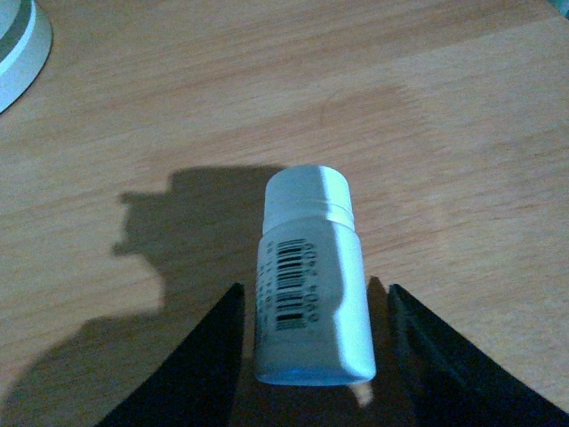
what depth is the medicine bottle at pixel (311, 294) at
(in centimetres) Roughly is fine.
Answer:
8 centimetres
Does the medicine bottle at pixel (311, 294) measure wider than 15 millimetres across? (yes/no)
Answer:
yes
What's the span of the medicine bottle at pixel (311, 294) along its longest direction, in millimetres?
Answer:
58 millimetres
